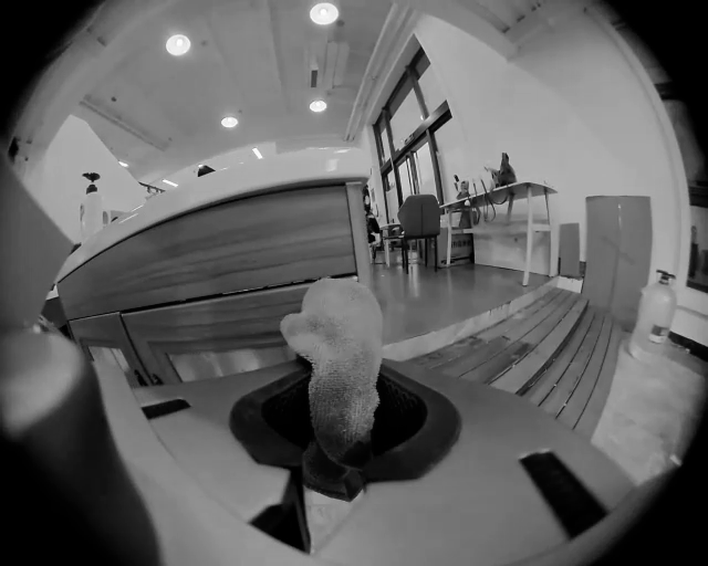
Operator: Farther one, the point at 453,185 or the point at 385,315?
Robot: the point at 453,185
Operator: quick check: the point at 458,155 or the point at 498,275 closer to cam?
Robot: the point at 498,275
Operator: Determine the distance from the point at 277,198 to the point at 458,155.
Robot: 3431 millimetres
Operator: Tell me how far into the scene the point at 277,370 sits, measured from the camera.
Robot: 71 millimetres
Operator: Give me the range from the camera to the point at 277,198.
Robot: 112 millimetres
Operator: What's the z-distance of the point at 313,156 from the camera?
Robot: 105 millimetres
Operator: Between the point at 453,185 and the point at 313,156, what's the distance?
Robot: 3423 millimetres
